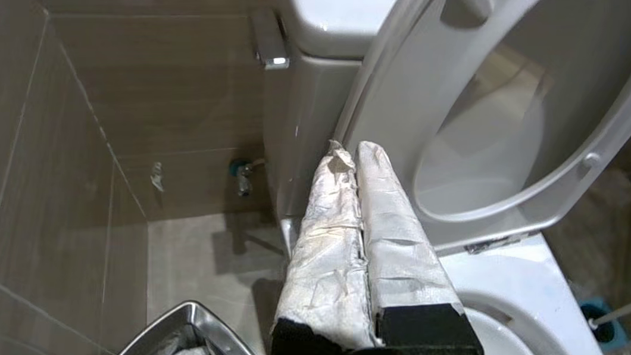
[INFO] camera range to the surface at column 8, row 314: 14 in
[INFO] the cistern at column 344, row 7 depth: 12 in
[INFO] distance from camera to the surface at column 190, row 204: 38 in
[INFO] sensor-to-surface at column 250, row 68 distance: 26 in
